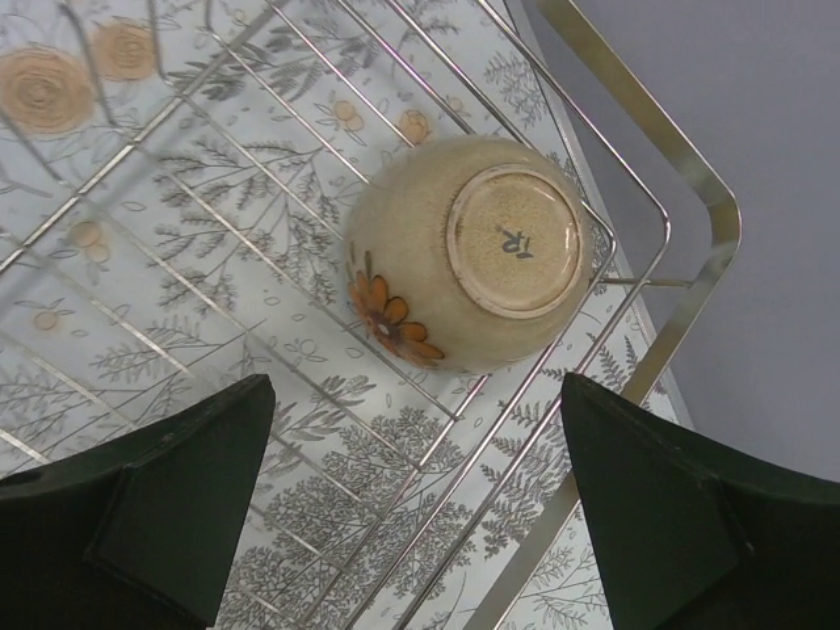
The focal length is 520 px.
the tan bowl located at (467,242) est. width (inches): 4.0
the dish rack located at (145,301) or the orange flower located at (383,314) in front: orange flower
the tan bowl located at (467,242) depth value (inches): 7.6
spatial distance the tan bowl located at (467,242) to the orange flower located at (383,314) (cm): 4.5
